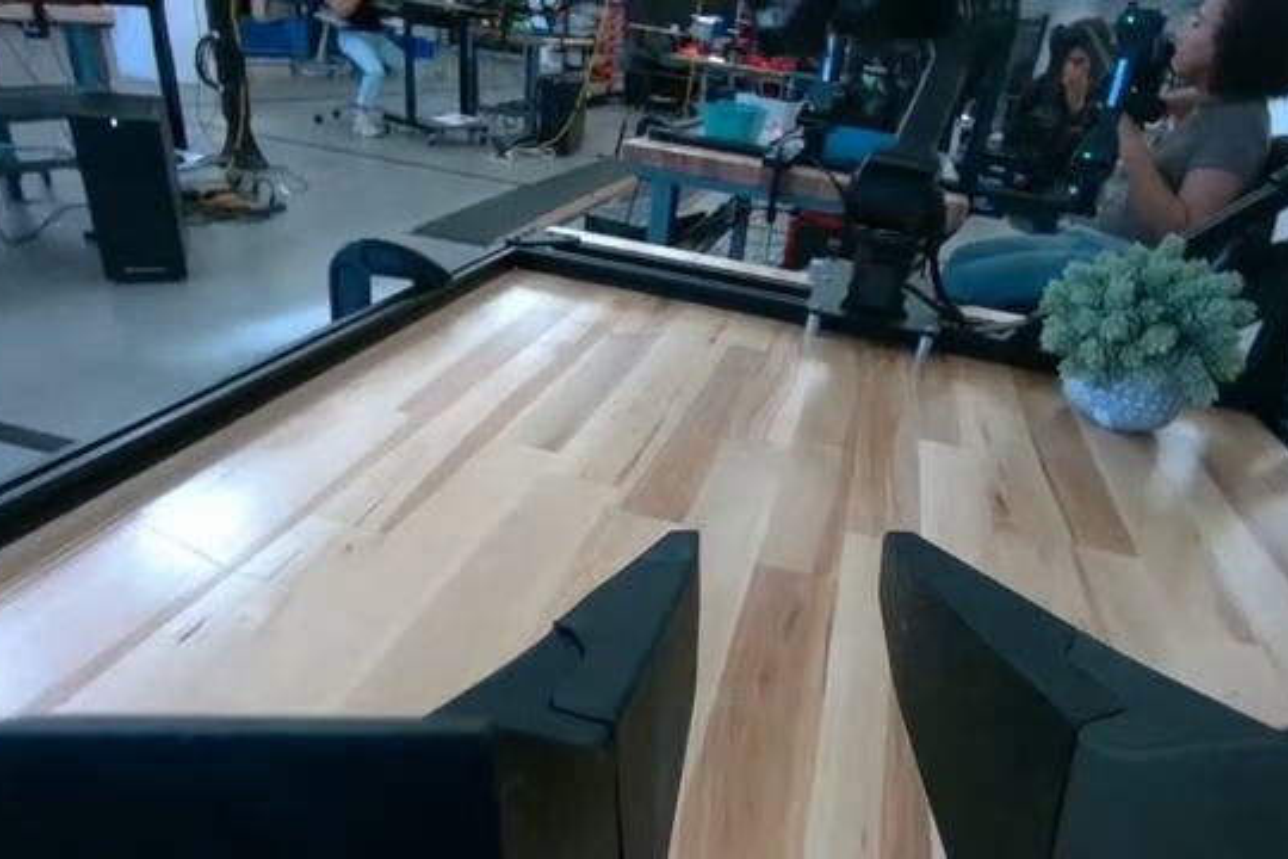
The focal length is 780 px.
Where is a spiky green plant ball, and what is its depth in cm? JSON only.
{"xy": [1148, 313], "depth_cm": 56.2}
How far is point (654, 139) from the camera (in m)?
1.84
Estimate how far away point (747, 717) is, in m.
0.31
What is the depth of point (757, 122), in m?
2.04
